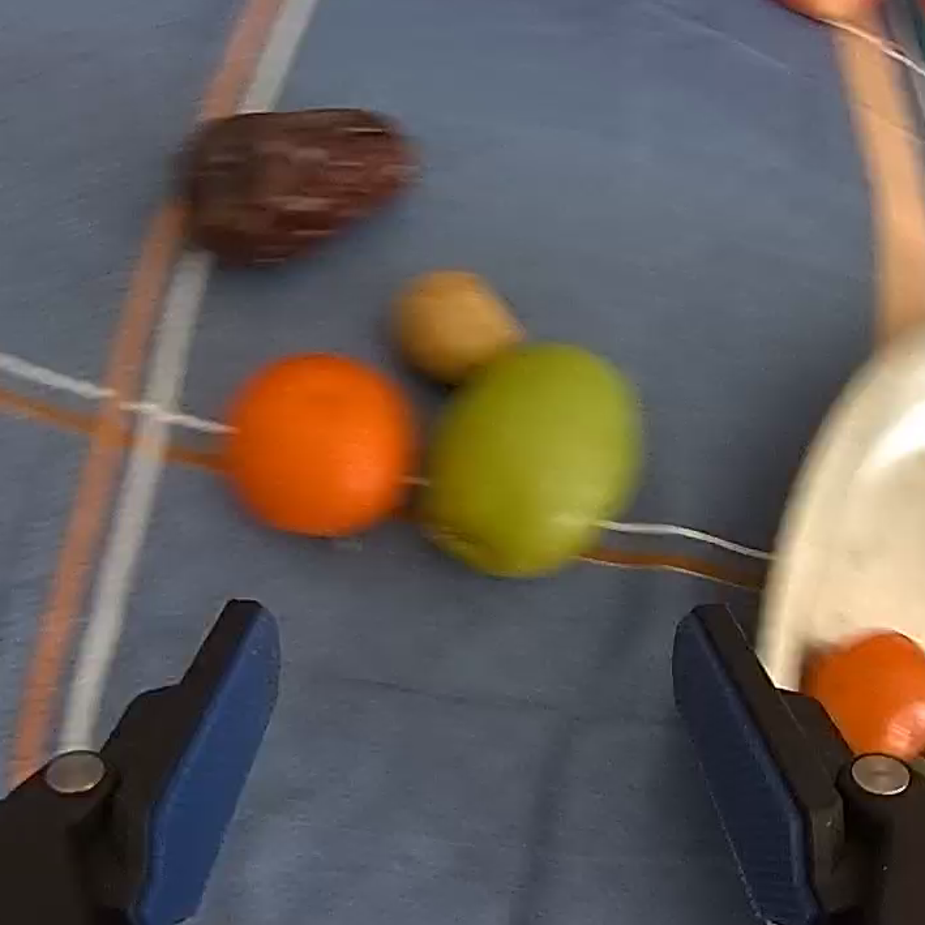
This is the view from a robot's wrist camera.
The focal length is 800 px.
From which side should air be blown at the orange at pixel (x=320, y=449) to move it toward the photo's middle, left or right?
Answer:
Left.
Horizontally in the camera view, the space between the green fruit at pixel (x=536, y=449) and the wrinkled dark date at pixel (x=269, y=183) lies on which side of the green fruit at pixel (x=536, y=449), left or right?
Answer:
Left.
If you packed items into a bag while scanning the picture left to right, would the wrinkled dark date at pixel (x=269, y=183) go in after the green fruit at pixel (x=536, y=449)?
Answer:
No.
